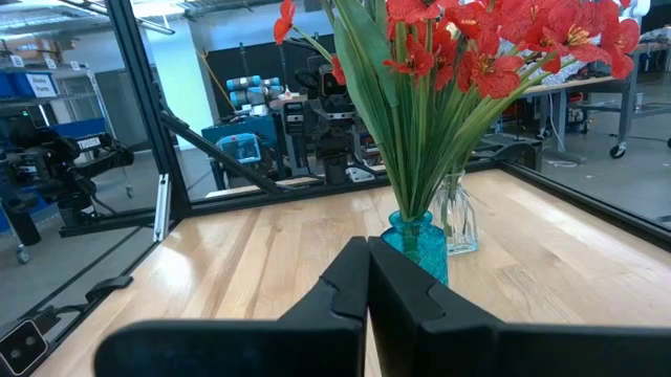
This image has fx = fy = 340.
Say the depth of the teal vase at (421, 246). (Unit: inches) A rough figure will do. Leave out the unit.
10
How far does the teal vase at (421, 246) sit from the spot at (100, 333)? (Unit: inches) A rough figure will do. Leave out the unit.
16
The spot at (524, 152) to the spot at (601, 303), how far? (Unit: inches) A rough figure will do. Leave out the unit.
20
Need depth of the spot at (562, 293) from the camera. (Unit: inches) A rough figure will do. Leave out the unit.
14
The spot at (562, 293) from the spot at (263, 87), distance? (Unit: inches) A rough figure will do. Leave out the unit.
107
